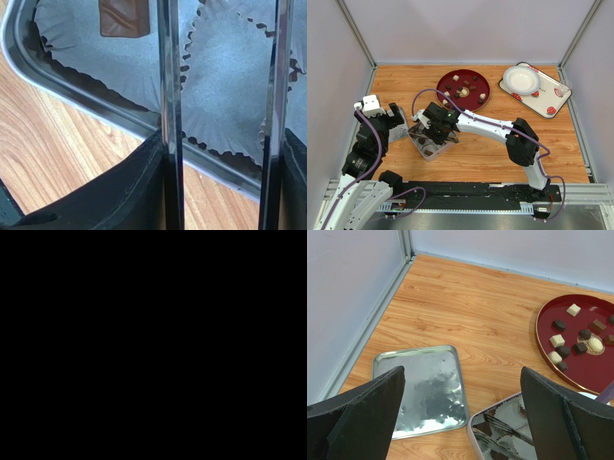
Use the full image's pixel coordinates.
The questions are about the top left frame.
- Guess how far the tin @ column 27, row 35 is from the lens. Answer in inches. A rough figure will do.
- 8 in
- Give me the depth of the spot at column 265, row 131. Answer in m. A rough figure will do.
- 0.19 m
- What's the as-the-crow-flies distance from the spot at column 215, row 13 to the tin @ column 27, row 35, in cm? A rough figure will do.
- 8 cm
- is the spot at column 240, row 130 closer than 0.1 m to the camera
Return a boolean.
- false
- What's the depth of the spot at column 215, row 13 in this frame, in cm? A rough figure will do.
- 17 cm
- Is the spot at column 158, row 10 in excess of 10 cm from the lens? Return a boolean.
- true
